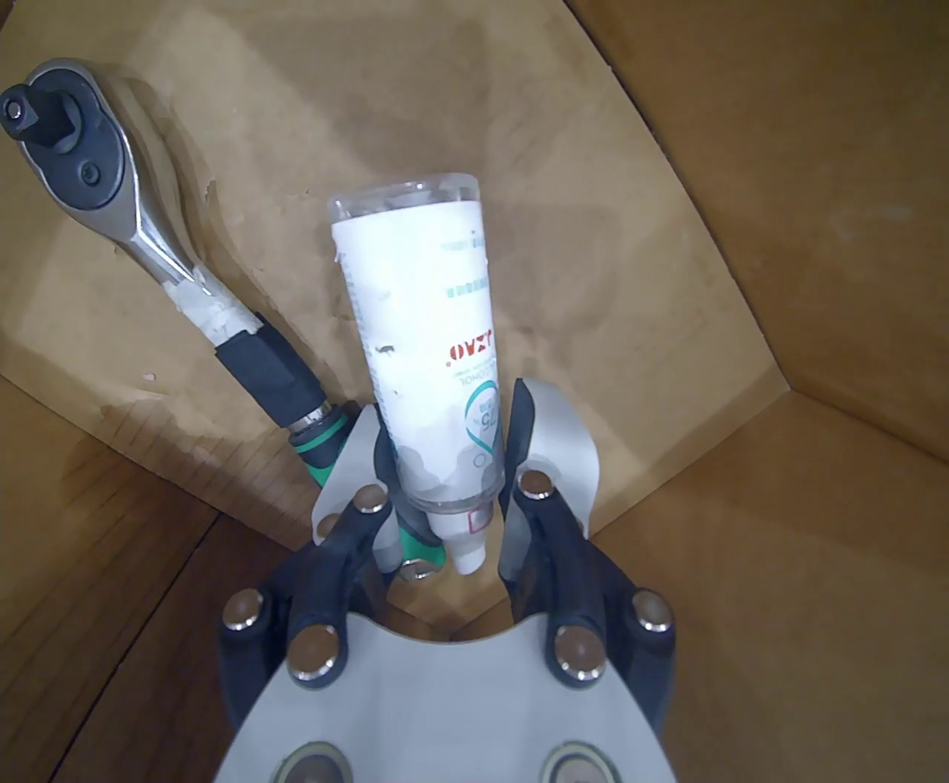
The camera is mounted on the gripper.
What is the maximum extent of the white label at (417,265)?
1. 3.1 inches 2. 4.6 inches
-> 1.
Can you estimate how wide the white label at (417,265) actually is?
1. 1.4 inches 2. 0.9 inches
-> 1.
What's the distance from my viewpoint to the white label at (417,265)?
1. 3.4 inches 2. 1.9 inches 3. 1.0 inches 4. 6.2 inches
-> 1.
